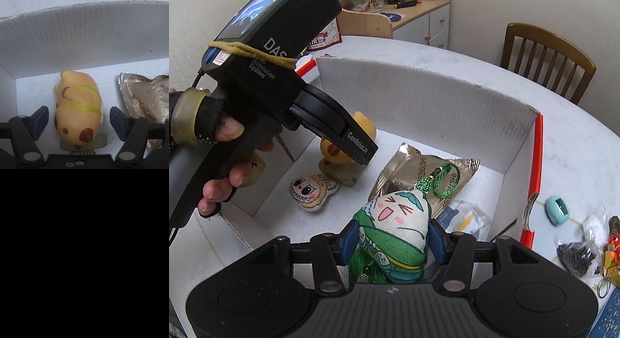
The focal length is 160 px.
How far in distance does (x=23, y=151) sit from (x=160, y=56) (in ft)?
0.68

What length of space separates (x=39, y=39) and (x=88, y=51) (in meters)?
0.06

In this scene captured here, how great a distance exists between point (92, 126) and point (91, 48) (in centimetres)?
7.9

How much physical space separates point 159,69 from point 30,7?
22.9 centimetres

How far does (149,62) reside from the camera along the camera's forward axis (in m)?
0.21

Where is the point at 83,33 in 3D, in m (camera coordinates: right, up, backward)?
(-0.001, 0.046, -0.138)

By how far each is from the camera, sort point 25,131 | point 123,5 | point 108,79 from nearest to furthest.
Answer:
1. point 25,131
2. point 123,5
3. point 108,79

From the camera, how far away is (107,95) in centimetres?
19.8

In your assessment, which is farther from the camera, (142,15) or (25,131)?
(142,15)

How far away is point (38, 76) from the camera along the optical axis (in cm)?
20.4

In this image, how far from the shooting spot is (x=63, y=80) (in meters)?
0.15

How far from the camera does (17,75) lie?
191 mm

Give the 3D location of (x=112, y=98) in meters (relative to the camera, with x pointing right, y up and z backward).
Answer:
(0.035, -0.017, -0.197)

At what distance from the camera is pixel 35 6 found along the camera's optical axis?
9.56 inches

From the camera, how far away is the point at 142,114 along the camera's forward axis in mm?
166

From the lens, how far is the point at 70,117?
136 millimetres

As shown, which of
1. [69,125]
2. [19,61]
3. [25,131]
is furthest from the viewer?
[19,61]

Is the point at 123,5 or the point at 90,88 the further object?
the point at 90,88

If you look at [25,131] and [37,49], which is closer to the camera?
[25,131]

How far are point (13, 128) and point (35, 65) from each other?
0.337 feet

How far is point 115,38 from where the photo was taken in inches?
6.02

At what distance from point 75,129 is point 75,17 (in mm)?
92

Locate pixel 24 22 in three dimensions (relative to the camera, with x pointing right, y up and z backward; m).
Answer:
(-0.046, 0.047, -0.112)
